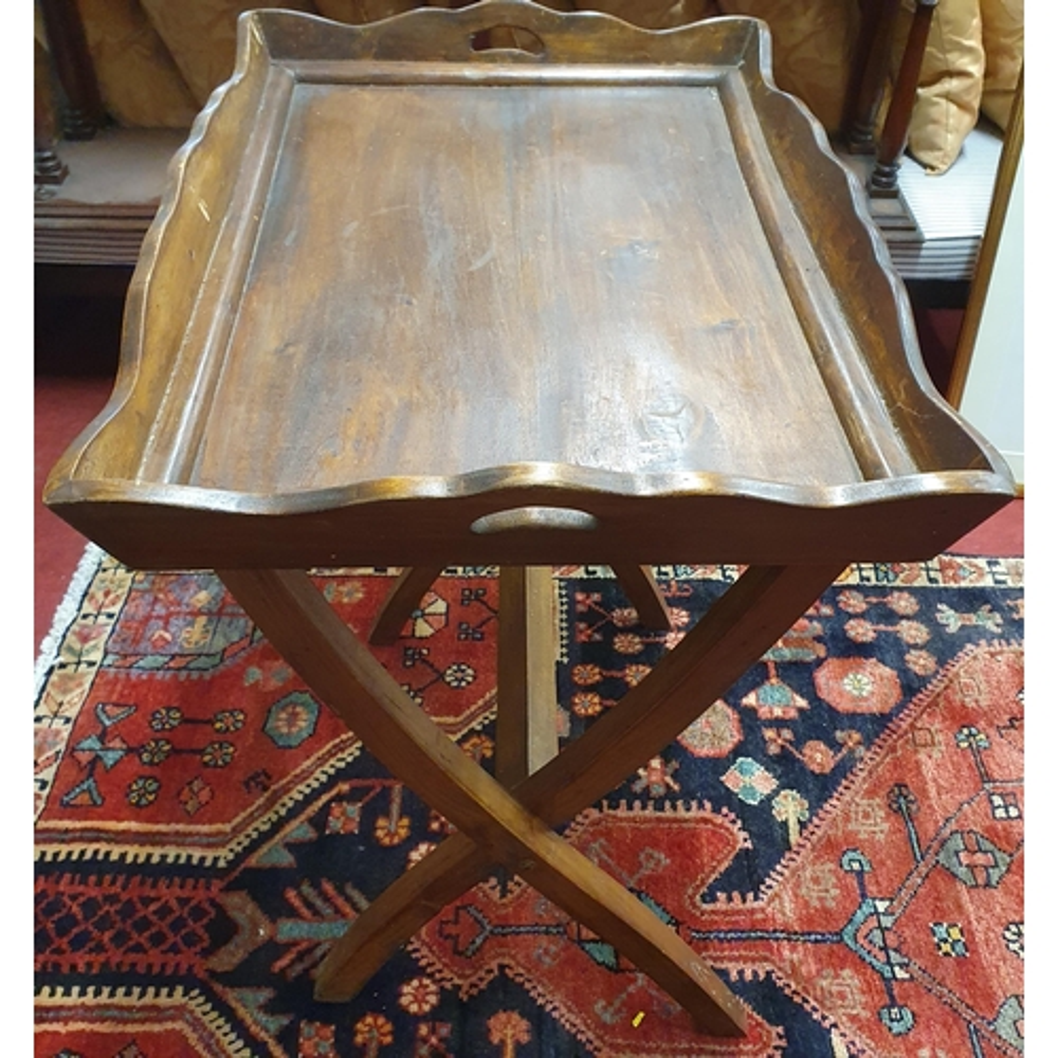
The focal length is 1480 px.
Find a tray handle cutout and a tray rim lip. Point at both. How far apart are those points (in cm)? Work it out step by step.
Tray handle cutout: at (536, 521), depth: about 92.7 cm
Tray rim lip: at (536, 481), depth: about 89.2 cm
Difference across the image: about 2.4 cm
Depth difference = 92.7 - 89.2 = 3.5 cm
Distance = sqrt(difference across the image^2 + depth difference^2) = sqrt(2.4^2 + 3.5^2) = 4.2 cm
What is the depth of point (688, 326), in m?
1.134
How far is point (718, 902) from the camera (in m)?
1.383
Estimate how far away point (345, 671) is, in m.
1.066
